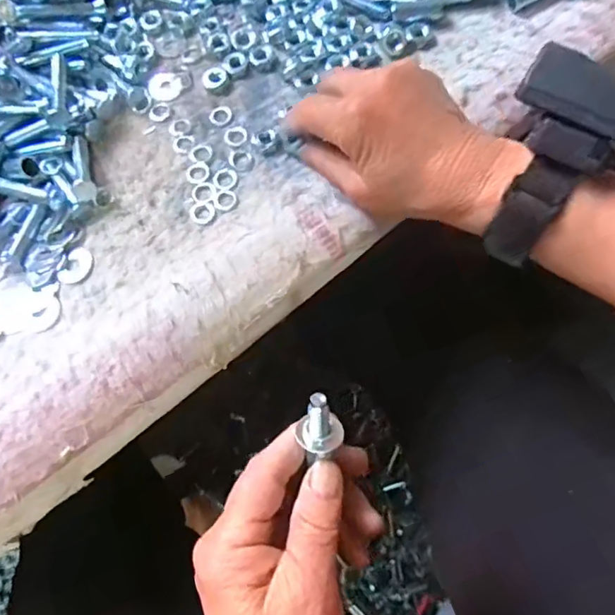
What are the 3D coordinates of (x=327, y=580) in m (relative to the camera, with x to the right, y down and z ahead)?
(0.008, 0.108, 0.213)

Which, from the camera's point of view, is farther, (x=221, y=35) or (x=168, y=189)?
(x=221, y=35)

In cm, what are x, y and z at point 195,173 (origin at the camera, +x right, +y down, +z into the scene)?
(-7.0, -8.3, 33.3)

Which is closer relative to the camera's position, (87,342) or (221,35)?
(87,342)

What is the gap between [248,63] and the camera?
0.36 m

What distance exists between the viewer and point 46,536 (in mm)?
506

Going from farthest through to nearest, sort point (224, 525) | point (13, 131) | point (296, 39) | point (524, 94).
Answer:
point (296, 39) > point (13, 131) > point (524, 94) > point (224, 525)

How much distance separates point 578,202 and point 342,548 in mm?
193

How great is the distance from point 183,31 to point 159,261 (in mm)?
177

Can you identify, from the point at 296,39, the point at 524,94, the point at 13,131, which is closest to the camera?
the point at 524,94

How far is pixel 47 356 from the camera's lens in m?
0.29

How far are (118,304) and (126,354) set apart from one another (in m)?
0.03

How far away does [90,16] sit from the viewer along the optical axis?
367 millimetres

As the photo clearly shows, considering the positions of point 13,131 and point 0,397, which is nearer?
point 0,397

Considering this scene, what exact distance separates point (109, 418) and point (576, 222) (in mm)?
250

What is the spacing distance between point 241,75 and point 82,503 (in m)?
0.44

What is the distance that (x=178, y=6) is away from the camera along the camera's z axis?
1.242ft

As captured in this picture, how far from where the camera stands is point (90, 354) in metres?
0.28

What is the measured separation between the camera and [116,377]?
28.1 centimetres

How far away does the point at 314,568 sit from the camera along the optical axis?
0.21 meters

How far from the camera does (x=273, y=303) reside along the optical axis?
0.996ft

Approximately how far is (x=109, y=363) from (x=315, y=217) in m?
0.14

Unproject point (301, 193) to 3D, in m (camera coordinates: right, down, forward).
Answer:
(-0.004, -0.068, 0.325)
